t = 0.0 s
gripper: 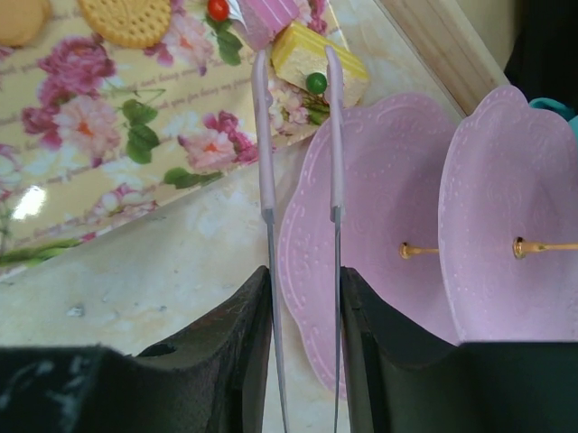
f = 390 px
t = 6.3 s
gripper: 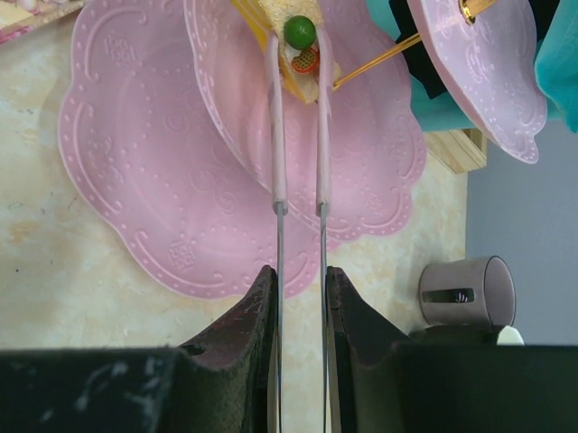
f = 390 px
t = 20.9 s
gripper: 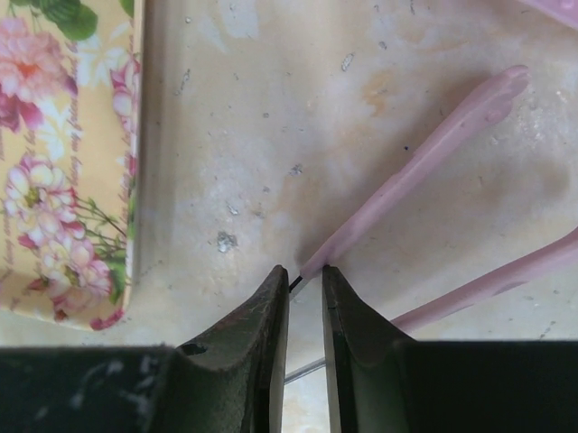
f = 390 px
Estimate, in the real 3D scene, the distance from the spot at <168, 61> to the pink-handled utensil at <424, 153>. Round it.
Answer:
Straight-line distance, the spot at <168, 61> to the pink-handled utensil at <424, 153>: 10 centimeters.
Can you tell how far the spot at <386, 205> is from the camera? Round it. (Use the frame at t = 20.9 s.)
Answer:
The camera is separated from the spot at <386, 205> by 15 centimeters.
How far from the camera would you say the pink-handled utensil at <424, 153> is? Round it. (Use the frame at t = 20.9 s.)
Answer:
The range from the camera to the pink-handled utensil at <424, 153> is 14 centimeters.
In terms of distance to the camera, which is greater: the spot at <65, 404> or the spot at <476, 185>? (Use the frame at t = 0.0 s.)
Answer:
Given the spot at <65, 404> and the spot at <476, 185>, the farther one from the lens is the spot at <476, 185>.
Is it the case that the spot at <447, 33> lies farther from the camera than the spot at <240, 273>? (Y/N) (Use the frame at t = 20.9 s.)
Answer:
N
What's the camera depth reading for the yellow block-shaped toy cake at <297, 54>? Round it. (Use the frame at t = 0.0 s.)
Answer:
The range from the camera to the yellow block-shaped toy cake at <297, 54> is 25 centimeters.
